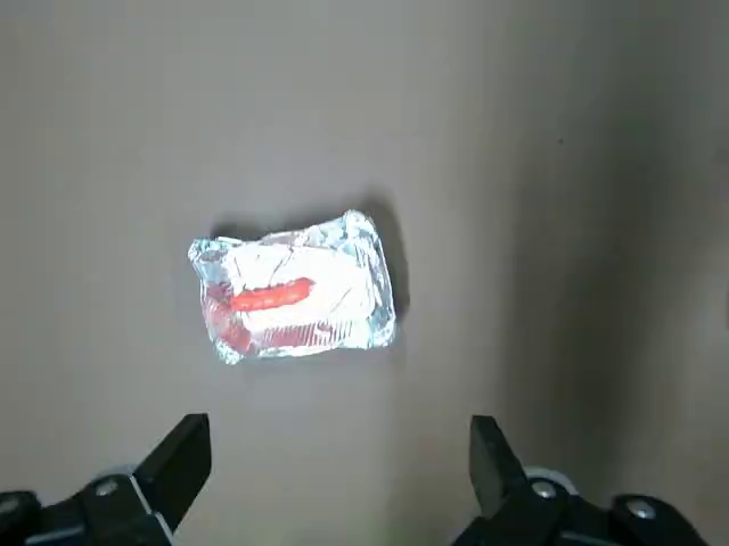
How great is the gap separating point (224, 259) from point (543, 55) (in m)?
0.42

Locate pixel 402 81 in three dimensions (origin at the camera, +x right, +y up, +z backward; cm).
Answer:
(4.0, 21.9, -48.7)

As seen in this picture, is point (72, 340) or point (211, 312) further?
point (72, 340)

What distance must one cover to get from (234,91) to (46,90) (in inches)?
8.98

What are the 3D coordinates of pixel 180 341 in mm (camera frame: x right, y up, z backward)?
(-244, -82, -577)

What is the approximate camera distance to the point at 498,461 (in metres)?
0.11

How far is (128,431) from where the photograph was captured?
614 mm

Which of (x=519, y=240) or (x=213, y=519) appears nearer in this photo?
(x=519, y=240)

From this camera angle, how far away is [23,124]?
529mm

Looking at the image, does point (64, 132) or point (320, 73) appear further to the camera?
point (64, 132)

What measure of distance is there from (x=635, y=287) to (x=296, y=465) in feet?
1.61

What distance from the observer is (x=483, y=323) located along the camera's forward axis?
1.774ft

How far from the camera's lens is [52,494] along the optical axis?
64.8 centimetres

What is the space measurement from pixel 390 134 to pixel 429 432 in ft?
1.24

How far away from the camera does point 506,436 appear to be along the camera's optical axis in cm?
57.2

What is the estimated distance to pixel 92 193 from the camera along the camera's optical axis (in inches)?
21.32

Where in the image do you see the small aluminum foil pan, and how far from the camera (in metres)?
[367,239], 0.497 metres

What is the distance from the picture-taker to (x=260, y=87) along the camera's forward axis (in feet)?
1.64
